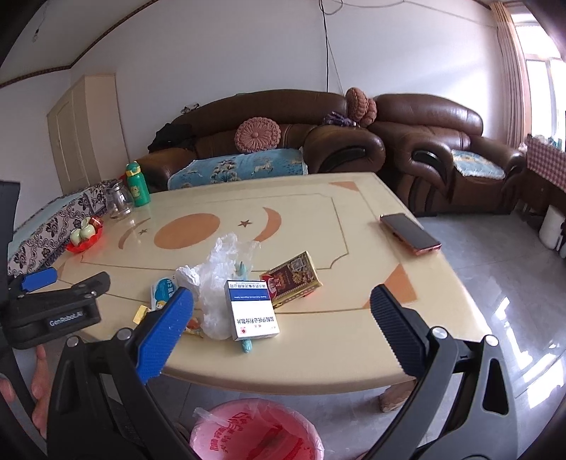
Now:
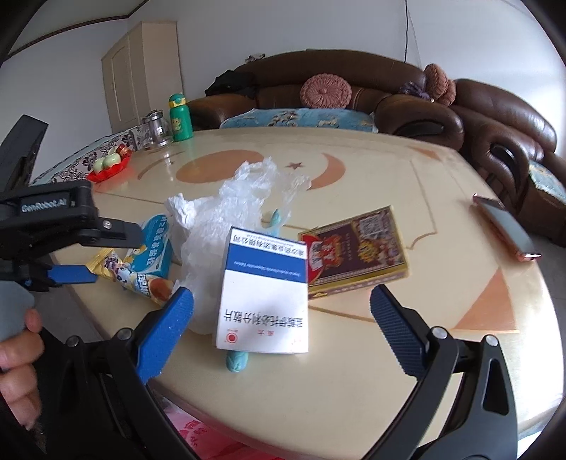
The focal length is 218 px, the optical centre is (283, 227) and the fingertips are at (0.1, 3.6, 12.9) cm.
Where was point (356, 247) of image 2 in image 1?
[291, 277]
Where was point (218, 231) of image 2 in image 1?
[217, 283]
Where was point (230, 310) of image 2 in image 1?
[238, 319]
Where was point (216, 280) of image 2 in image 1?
[225, 309]
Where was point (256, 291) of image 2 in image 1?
[248, 308]
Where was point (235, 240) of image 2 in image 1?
[231, 287]
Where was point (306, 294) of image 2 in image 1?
[271, 306]
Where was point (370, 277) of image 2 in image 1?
[301, 290]
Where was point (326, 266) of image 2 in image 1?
[278, 290]
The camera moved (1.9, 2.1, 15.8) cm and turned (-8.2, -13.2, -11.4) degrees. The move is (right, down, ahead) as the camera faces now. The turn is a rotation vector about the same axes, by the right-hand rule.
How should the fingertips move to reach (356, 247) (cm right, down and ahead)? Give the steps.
In image 1: (291, 277)
Lens distortion: too large to triangulate
Estimated depth ≈ 16.1 cm
Right of the camera ≈ 5.6 cm
Down from the camera ≈ 1.6 cm
From the fingertips = (right, down, depth) - fingertips = (5.6, 1.6, 16.1) - (0.1, 3.6, 12.9) = (5.5, -2.0, 3.2) cm
Between the fingers? no
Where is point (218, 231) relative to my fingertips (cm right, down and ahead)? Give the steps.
In image 1: (217, 283)
Lens distortion: too large to triangulate
Estimated depth ≈ 17.6 cm
Right of the camera ≈ -5.5 cm
Down from the camera ≈ 0.3 cm
From the fingertips = (right, down, depth) - fingertips = (-5.5, 0.3, 17.6) - (0.1, 3.6, 12.9) = (-5.6, -3.3, 4.7) cm
Between the fingers? no
